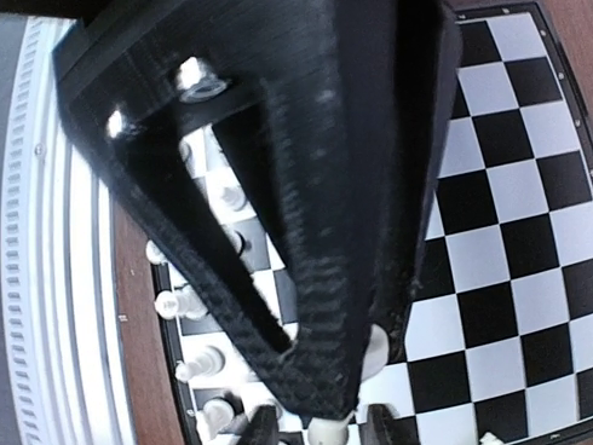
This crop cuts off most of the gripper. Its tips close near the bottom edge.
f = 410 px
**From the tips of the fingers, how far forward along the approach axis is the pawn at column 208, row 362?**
3.8 inches from the fingertips.

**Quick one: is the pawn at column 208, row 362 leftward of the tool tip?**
Yes.

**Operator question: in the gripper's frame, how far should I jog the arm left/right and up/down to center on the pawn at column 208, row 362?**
It's 2.4 inches to the left and 3.1 inches down in the gripper's frame.

